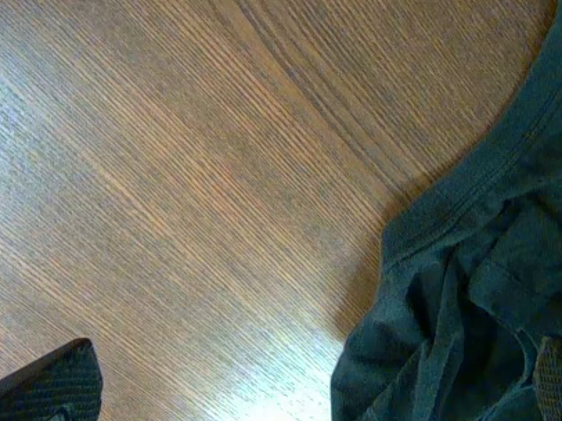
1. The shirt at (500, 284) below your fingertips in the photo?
no
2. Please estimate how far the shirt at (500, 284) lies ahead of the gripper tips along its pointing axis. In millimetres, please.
131 millimetres
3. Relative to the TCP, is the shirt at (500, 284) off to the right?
yes
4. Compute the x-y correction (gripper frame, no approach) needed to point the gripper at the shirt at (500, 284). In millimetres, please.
right: 99 millimetres, down: 77 millimetres
